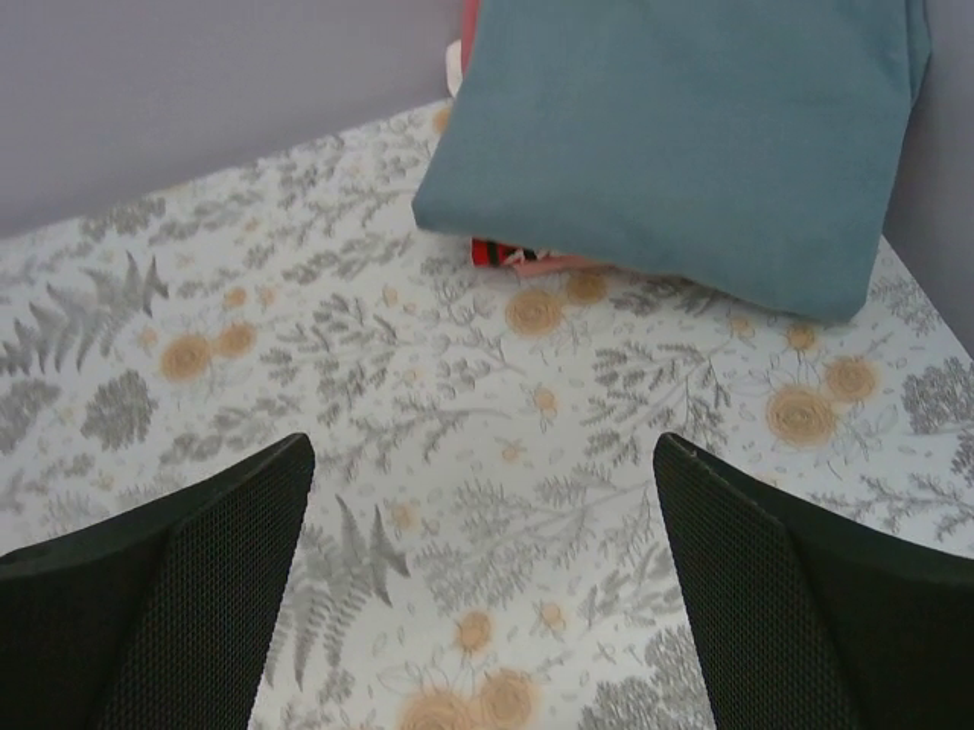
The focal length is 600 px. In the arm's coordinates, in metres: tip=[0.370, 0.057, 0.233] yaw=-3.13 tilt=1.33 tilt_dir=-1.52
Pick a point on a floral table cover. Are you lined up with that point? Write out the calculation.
Floral table cover: pixel (265, 300)
Spot straight below the gripper: (545, 571)
Gap right in the image: about -0.207 m
Gap up in the image: about 0.200 m
Image right, in the arm's axes = (cos(yaw), sin(yaw)) = (cos(-3.13), sin(-3.13)) = (-1.000, -0.012)
Image up, in the arm's axes = (-sin(yaw), cos(yaw)) = (0.012, -1.000)
Move = gap right * image right + gap up * image up = -0.207 * (-1.000, -0.012) + 0.200 * (0.012, -1.000) = (0.209, -0.198) m
New position = tip + move = (0.370, 0.057) + (0.209, -0.198) = (0.579, -0.141) m
Distance to move = sqrt(0.209^2 + (-0.198)^2) = 0.288 m
Lined up (within 0.02 m)? 0.288 >= 0.02, so no
